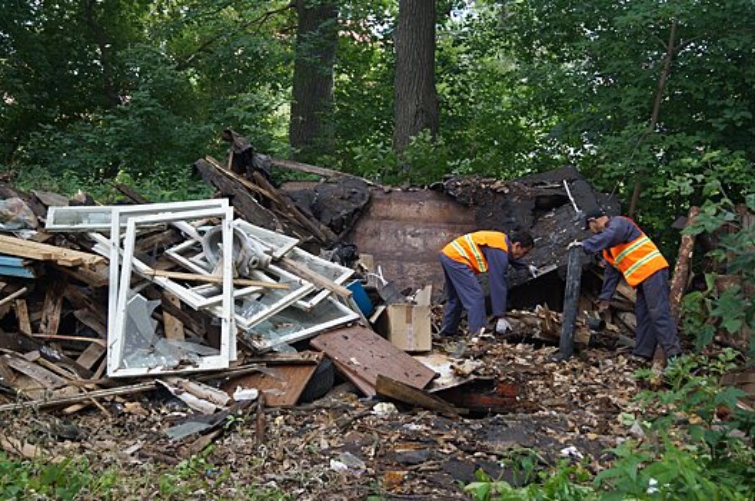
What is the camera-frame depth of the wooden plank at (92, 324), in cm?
793.4
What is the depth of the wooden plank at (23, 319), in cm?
773.4
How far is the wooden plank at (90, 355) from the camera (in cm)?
755.5
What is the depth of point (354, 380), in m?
7.500
